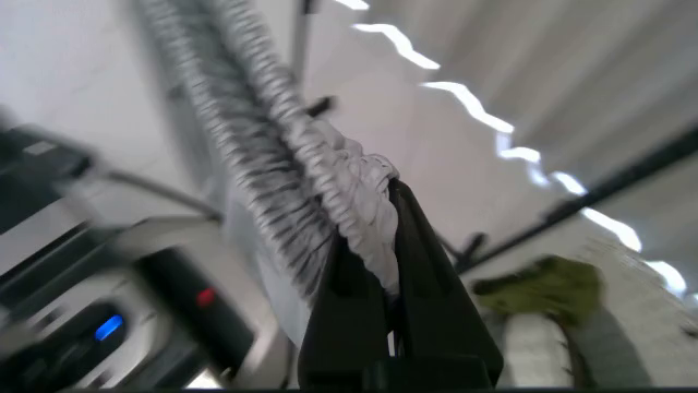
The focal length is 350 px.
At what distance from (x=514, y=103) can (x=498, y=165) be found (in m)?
0.248

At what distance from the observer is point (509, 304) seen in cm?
68.6

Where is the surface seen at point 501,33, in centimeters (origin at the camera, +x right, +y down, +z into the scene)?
(55.1, -57.4, 124.2)

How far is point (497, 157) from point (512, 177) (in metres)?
0.094

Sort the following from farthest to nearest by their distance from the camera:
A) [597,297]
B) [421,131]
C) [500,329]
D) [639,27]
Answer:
1. [421,131]
2. [639,27]
3. [500,329]
4. [597,297]

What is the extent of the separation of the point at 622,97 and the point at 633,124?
0.313 feet

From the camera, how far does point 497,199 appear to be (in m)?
1.298

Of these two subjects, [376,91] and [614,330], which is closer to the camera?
[614,330]

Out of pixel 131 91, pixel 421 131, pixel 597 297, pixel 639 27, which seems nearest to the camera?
pixel 597 297

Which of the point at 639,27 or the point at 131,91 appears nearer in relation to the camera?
the point at 639,27

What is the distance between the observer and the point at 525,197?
1.329m

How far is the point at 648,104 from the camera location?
102.9cm

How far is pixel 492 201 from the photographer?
1.288 meters

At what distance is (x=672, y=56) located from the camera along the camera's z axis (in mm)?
948

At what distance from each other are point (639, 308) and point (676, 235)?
68.0cm

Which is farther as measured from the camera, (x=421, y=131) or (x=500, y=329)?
(x=421, y=131)

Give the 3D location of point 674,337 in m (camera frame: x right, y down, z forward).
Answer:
(0.660, 0.286, 0.698)

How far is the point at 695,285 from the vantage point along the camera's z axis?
124.2 centimetres

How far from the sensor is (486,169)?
1351 millimetres

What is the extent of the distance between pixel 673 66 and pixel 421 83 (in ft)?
2.609

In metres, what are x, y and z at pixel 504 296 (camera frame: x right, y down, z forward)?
(0.313, 0.199, 0.692)

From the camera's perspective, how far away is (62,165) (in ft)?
3.220

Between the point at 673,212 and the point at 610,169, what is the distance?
24.1 centimetres
